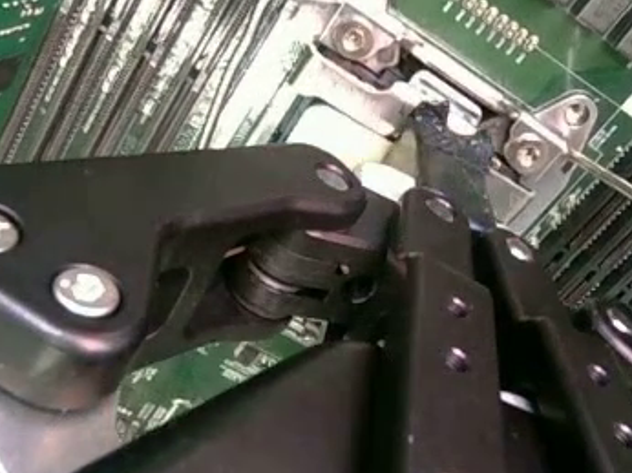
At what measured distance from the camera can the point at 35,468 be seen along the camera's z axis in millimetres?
67

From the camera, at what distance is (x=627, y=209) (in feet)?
0.547

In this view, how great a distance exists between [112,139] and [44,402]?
0.106m

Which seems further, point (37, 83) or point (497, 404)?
point (37, 83)

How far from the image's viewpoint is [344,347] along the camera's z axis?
0.286ft

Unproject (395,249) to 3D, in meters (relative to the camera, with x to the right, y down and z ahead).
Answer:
(0.012, 0.002, 0.107)

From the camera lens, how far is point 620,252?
17.2cm

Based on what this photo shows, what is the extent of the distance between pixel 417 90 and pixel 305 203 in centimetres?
5.9

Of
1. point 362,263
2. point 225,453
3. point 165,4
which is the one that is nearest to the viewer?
point 225,453

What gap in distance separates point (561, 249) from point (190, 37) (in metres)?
0.099

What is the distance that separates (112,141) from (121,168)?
0.081 m

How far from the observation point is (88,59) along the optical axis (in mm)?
158

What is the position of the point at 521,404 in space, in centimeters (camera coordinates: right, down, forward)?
(2.7, 2.2, 9.4)

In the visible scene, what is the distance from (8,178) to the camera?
0.081 metres

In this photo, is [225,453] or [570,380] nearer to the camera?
[225,453]

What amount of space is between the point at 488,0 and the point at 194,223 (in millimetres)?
89

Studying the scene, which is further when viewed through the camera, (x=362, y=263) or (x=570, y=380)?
(x=362, y=263)

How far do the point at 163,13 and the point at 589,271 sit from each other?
116mm

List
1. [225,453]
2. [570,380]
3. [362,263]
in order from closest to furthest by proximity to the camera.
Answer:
[225,453]
[570,380]
[362,263]

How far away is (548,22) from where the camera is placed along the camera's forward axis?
0.147 metres

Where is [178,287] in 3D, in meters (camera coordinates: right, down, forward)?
(-0.018, 0.007, 0.098)

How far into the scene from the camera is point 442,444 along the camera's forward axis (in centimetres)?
6.9

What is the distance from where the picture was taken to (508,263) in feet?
0.383
